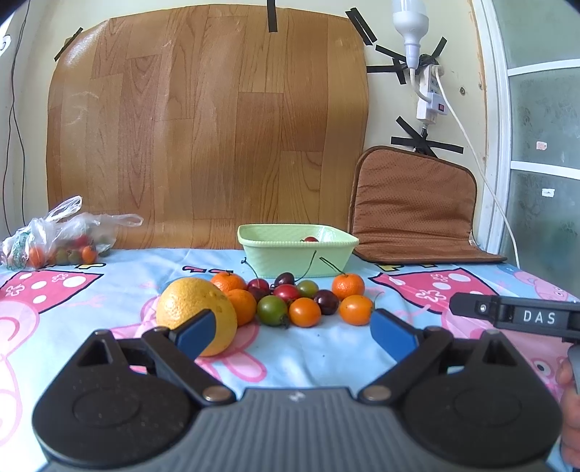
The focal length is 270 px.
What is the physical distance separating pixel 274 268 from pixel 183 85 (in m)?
0.419

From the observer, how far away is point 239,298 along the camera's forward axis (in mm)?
245

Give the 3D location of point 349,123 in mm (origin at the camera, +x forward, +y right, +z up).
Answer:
(511, 110, 262)

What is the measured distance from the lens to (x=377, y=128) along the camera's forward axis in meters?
0.549

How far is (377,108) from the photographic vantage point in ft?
1.756

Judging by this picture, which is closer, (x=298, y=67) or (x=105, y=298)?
(x=105, y=298)

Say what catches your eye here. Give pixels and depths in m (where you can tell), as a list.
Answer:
- brown cushion (413, 207): 0.590 m
- pale green basket (297, 254): 0.359 m
- large yellow-orange citrus fruit (195, 312)

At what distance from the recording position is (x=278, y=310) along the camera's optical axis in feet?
0.818

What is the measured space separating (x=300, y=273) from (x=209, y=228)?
26.6cm

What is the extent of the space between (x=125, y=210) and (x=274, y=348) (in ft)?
1.613

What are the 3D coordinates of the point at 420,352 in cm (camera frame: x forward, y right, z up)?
(7.8, 4.0, -3.4)

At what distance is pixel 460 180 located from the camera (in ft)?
1.971

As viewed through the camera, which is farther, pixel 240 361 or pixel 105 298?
pixel 105 298

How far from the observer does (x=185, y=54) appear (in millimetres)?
420

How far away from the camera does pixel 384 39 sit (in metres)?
0.484

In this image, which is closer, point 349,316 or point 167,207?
point 349,316

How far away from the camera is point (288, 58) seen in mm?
459

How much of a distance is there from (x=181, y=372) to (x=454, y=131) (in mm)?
765
